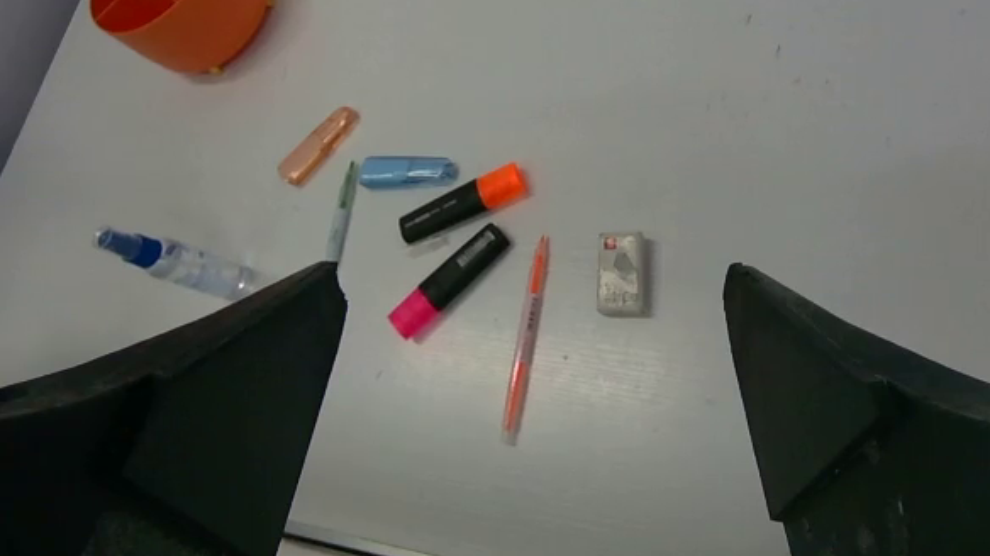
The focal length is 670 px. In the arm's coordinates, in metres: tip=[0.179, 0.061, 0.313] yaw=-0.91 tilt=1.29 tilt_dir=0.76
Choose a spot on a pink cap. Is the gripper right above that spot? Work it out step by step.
Pink cap: at (416, 312)
Spot straight below the gripper: (717, 406)
Error right in the picture: about -0.208 m
Error up in the picture: about 0.070 m
Picture right, in the arm's axes = (cos(yaw), sin(yaw)) = (cos(-0.91), sin(-0.91)) = (0.614, -0.790)
Picture up, in the arm's axes = (-sin(yaw), cos(yaw)) = (0.790, 0.614)
Move = error right * picture right + error up * picture up = -0.208 * (0.614, -0.790) + 0.070 * (0.790, 0.614) = (-0.072, 0.207) m
Target = tip + move = (0.179, 0.061) + (-0.072, 0.207) = (0.107, 0.268) m
Distance to move = sqrt((-0.072)^2 + 0.207^2) = 0.219 m
Lined up (within 0.02 m)? 0.219 >= 0.02, so no
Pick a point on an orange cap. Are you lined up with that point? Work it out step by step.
Orange cap: at (502, 185)
Spot straight below the gripper: (717, 406)
Error right in the picture: about -0.142 m
Error up in the picture: about 0.161 m
Picture right, in the arm's axes = (cos(yaw), sin(yaw)) = (cos(-0.91), sin(-0.91)) = (0.614, -0.790)
Picture up, in the arm's axes = (-sin(yaw), cos(yaw)) = (0.790, 0.614)
Move = error right * picture right + error up * picture up = -0.142 * (0.614, -0.790) + 0.161 * (0.790, 0.614) = (0.040, 0.211) m
Target = tip + move = (0.179, 0.061) + (0.040, 0.211) = (0.219, 0.272) m
Distance to move = sqrt(0.040^2 + 0.211^2) = 0.215 m
Lined up (within 0.02 m)? 0.215 >= 0.02, so no
